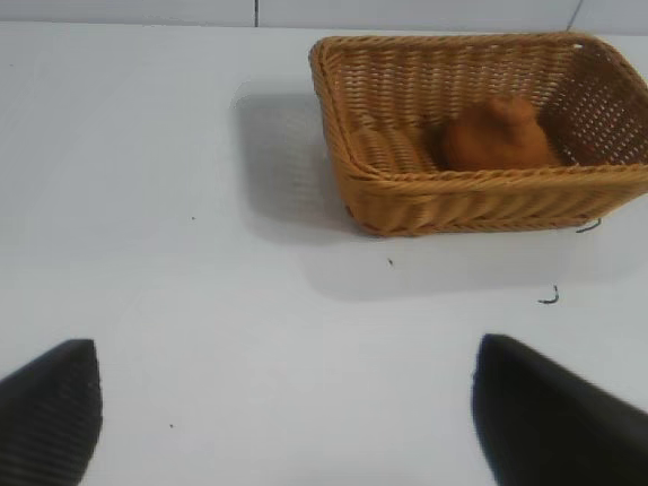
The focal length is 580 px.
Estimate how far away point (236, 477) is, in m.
0.352
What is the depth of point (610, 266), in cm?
47.6
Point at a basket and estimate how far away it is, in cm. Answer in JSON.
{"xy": [467, 198], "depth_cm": 42.1}
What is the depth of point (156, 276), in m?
0.439
